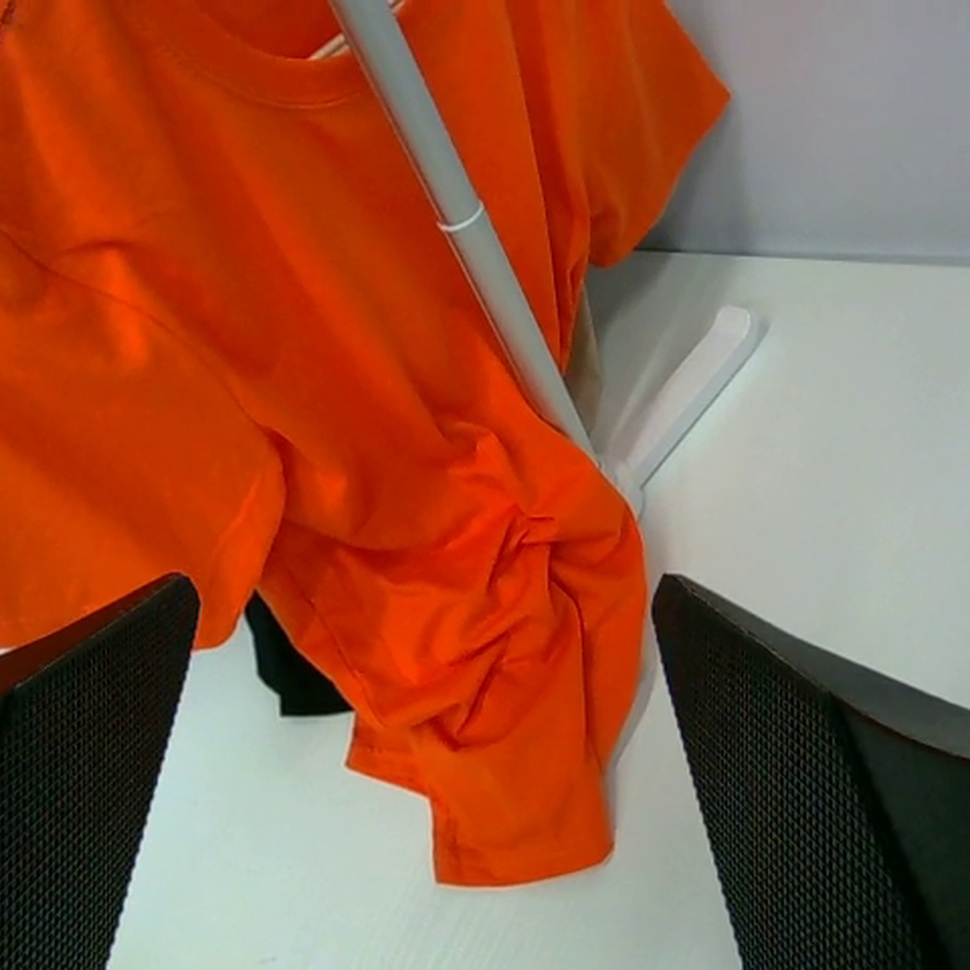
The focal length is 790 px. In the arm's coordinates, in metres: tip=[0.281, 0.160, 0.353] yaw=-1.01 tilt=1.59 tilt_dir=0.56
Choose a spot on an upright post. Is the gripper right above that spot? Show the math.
Upright post: at (475, 243)
Going straight down, the gripper lands at: (704, 928)
Error right in the picture ≈ -0.018 m
Error up in the picture ≈ 0.258 m
Picture right, in the arm's axes = (cos(yaw), sin(yaw)) = (cos(-1.01), sin(-1.01)) = (0.532, -0.847)
Picture up, in the arm's axes = (-sin(yaw), cos(yaw)) = (0.847, 0.532)
Move = error right × picture right + error up × picture up = -0.018 × (0.532, -0.847) + 0.258 × (0.847, 0.532) = (0.209, 0.153) m
Target = tip + move = (0.281, 0.160) + (0.209, 0.153) = (0.490, 0.313) m
Length of the move = √(0.209² + 0.153²) = 0.259 m
Lined up (within 0.02 m)? 0.259 ≥ 0.02, so no
